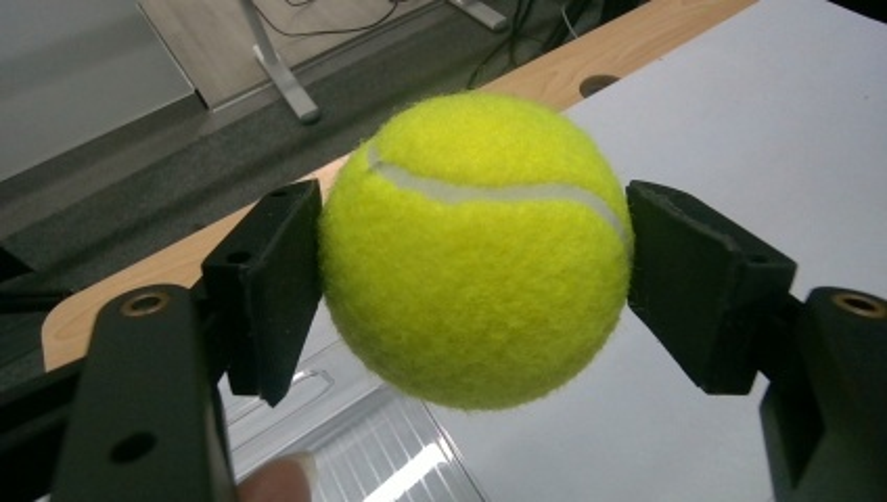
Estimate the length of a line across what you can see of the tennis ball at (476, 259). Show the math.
True size ≈ 5.6 cm
Edge pixels: (476, 93), (476, 408)
Apparent size = 408 - 93 = 315 px
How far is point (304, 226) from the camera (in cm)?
8.9
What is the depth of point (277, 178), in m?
1.389
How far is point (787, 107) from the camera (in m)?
0.401
